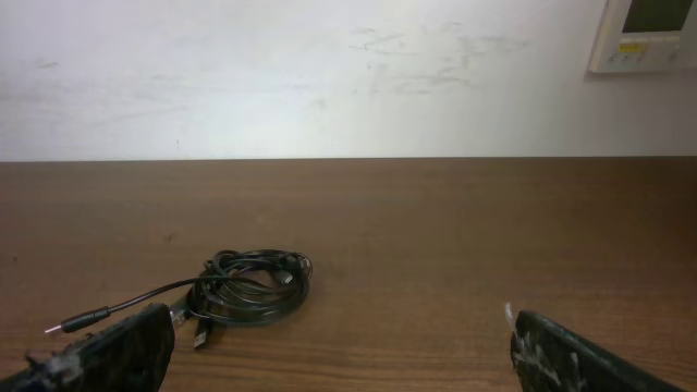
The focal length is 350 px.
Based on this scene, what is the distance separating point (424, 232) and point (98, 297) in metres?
0.351

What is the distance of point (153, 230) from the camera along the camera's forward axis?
1.473 ft

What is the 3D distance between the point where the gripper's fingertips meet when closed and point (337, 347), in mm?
212

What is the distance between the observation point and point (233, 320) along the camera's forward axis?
30.7 centimetres

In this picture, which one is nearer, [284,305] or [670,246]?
[284,305]

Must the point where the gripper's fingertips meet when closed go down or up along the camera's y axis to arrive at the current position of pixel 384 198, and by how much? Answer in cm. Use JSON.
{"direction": "up", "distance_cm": 3.0}

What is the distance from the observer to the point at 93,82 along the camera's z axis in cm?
59.1

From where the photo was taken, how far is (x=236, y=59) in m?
0.563

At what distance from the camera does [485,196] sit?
0.492 metres

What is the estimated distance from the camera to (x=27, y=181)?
59.5cm

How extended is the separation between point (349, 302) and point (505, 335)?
0.447ft

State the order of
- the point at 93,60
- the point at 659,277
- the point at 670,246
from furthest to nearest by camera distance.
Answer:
the point at 93,60
the point at 670,246
the point at 659,277

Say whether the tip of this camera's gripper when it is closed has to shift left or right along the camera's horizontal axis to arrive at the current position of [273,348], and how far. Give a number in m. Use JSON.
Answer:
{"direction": "left", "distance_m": 0.058}

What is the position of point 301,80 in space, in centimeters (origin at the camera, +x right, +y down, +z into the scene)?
(-7.2, -18.7, 57.4)

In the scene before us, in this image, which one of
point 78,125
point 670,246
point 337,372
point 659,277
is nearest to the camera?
point 337,372

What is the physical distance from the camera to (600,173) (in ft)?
1.787

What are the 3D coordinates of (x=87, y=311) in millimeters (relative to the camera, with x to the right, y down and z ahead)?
(-239, 109, 325)

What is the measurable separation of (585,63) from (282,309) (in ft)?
1.865

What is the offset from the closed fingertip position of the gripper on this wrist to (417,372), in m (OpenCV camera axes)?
(0.055, 0.099, 0.170)

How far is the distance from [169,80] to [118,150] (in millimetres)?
182

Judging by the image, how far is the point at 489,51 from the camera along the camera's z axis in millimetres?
538

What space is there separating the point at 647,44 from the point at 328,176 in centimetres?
51.2

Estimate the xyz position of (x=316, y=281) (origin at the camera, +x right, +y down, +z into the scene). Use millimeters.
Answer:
(-29, 87, 356)

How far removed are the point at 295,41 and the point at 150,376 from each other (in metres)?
0.542

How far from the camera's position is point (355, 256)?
1.275 ft

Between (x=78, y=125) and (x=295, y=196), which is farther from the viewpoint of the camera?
(x=78, y=125)

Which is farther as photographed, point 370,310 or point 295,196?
point 295,196
